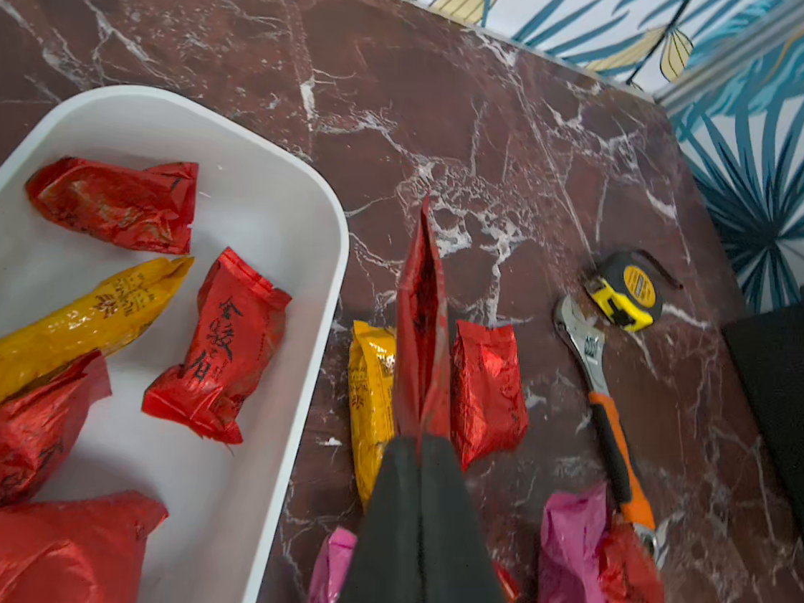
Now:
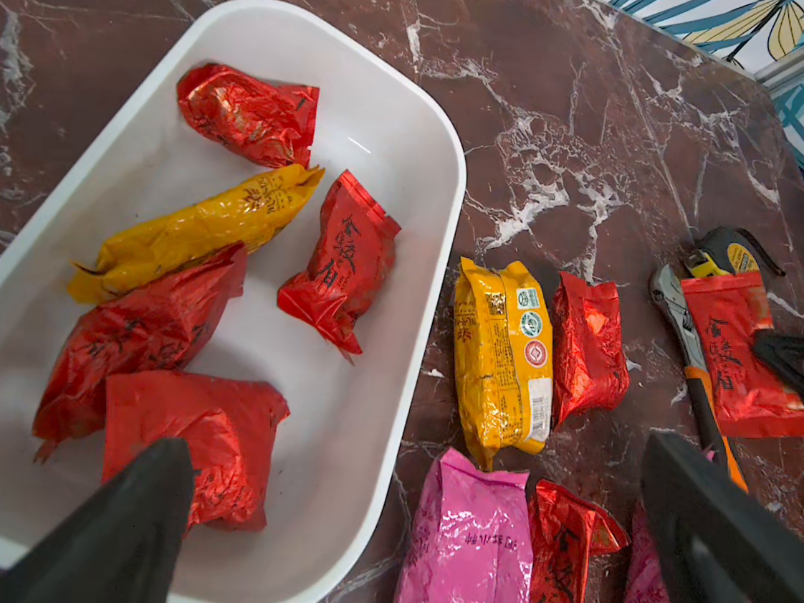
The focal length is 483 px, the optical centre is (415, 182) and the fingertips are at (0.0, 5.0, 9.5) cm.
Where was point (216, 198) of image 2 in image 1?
[63, 311]
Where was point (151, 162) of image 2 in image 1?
[5, 264]
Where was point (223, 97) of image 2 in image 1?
[83, 190]
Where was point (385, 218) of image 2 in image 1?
[273, 290]
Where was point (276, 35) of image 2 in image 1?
[142, 119]
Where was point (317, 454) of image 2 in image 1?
[198, 558]
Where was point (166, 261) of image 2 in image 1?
[3, 387]
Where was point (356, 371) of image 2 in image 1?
[239, 460]
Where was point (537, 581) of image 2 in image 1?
out of view
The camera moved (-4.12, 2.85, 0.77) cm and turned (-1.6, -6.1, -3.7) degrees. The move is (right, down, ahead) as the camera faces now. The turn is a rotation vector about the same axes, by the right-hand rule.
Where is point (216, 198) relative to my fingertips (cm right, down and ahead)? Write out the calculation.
In image 1: (63, 311)
Lens distortion: small
Without the rotation = (63, 311) rotated by (1.6, 6.1, 3.7) degrees = (132, 269)
Shift in x = 132 − 216 = -84 px
Pixels from centre = 132 − 415 = -283 px
Depth = (focal length × move right − pixels from centre × move ahead) / shift = (483 × (-4.12) − (-283) × 0.77) / (-84) = (-1989.96 − (-217.91)) / (-84) = -1772.05 / (-84) = 21.1 cm
Right of the camera = (x − centre x) × depth / focal length = (216 − 415) × 21.1 / 483 = -8.7 cm
Down from the camera = (y − centre y) × depth / focal length = (198 − 182) × 21.1 / 483 = 0.7 cm
Offset = (right, down, depth) − fingertips = (-8.7, 0.7, 21.1) − (0.0, 5.0, 9.5) = (-8.7, -4.3, 11.6) cm
Between the fingers? no
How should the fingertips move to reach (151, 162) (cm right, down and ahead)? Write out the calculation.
In image 1: (5, 264)
Lens distortion: small
Without the rotation = (5, 264) rotated by (1.6, 6.1, 3.7) degrees = (84, 221)
Shift in x = 84 − 151 = -67 px
Pixels from centre = 84 − 415 = -331 px
Depth = (focal length × move right − pixels from centre × move ahead) / shift = (483 × (-4.12) − (-331) × 0.77) / (-67) = (-1989.96 − (-254.87)) / (-67) = -1735.09 / (-67) = 25.9 cm
Right of the camera = (x − centre x) × depth / focal length = (151 − 415) × 25.9 / 483 = -14.2 cm
Down from the camera = (y − centre y) × depth / focal length = (162 − 182) × 25.9 / 483 = -1.1 cm
Offset = (right, down, depth) − fingertips = (-14.2, -1.1, 25.9) − (0.0, 5.0, 9.5) = (-14.2, -6.1, 16.4) cm
Between the fingers? no
